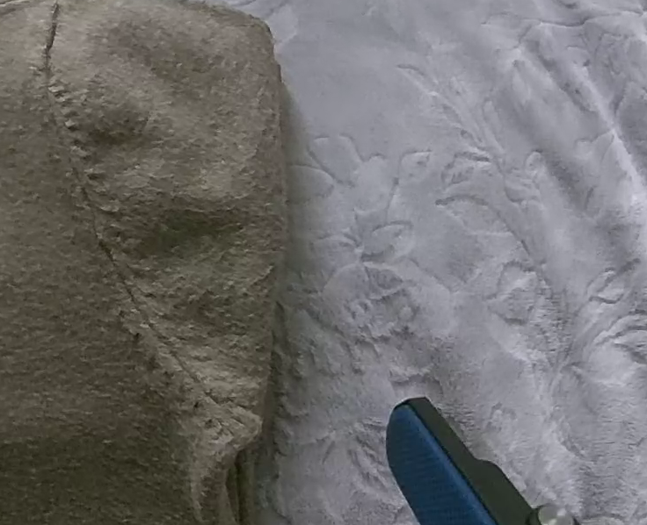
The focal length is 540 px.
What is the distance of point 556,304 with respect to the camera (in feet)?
0.760

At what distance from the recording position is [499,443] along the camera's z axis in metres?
0.219

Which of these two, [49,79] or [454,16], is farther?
[454,16]

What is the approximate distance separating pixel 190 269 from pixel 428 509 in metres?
0.112

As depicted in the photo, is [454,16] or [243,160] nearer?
[243,160]

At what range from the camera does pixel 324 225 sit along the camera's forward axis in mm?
223

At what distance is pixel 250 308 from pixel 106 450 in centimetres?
7.2

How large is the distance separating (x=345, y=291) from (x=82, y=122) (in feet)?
0.391

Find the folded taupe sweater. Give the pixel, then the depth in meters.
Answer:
[32, 267], 0.168 meters

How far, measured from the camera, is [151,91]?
0.179 metres

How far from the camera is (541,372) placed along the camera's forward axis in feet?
0.744

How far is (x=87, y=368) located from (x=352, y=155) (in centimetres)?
13.7

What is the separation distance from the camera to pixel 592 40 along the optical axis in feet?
0.830

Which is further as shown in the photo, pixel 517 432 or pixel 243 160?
pixel 517 432

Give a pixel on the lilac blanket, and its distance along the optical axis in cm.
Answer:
(568, 91), 24.7 cm

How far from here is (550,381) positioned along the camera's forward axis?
0.744ft

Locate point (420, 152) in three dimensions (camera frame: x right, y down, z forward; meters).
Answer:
(0.044, -0.047, 0.234)

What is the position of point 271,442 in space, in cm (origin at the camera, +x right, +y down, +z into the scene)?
(-1.8, 7.1, 20.8)

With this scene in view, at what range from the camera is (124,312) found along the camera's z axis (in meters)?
0.172
